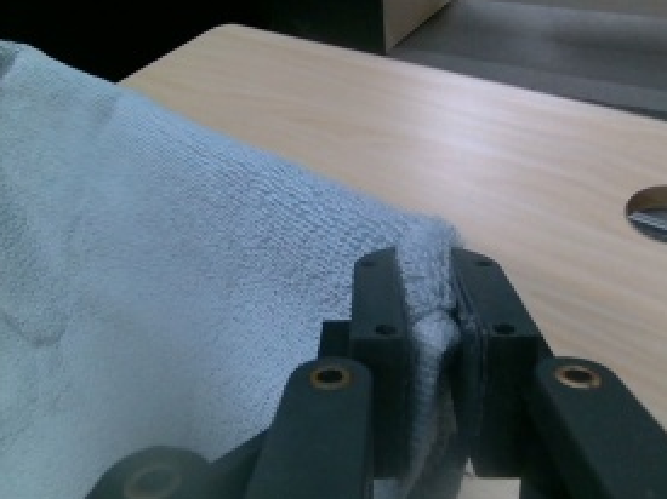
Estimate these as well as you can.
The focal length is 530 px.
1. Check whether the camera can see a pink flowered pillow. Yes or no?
No
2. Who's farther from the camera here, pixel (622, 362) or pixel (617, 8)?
Pixel (617, 8)
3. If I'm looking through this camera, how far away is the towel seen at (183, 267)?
20.1 cm
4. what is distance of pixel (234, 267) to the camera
18.1 cm
